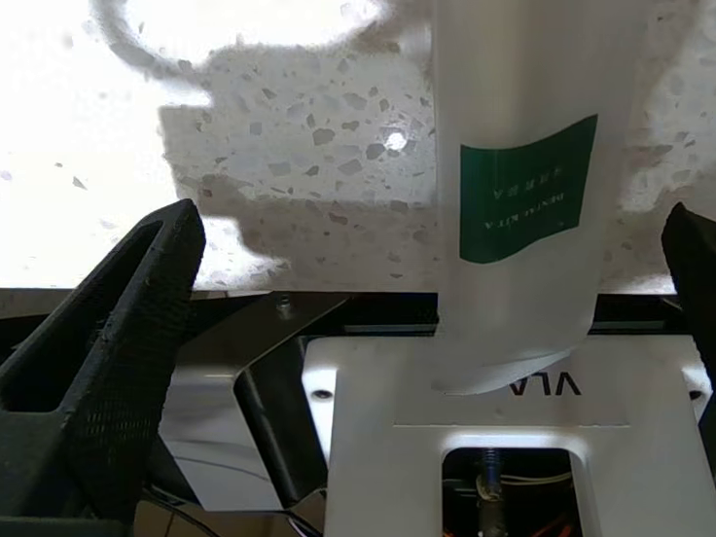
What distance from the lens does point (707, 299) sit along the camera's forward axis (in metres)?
0.10

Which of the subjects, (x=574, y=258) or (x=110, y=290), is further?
(x=574, y=258)

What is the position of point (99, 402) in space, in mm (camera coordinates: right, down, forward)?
(-33, 17, 82)

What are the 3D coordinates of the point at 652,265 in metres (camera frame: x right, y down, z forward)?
(0.065, -0.001, 0.136)

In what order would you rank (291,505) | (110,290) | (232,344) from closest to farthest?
(110,290)
(232,344)
(291,505)

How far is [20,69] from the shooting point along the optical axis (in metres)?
0.12

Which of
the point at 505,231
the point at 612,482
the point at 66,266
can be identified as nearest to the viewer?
the point at 505,231

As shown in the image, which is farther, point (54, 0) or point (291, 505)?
point (291, 505)

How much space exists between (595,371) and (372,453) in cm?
10.1

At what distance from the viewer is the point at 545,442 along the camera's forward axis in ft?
0.83

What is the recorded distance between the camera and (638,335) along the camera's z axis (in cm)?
27.8

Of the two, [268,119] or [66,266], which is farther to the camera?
[66,266]

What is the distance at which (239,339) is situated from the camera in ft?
1.02

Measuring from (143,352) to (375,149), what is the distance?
57 mm

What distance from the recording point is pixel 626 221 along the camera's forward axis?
0.13 m

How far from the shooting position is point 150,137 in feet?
0.42

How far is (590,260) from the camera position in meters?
0.14

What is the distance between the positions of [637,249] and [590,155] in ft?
0.10

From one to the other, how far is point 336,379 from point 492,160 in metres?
0.20

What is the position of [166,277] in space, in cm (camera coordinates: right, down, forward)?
(-3.1, 0.1, 10.5)

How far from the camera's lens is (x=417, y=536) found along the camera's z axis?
0.793 ft

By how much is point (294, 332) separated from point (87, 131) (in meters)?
0.19

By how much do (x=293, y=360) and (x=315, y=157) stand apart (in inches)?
7.81
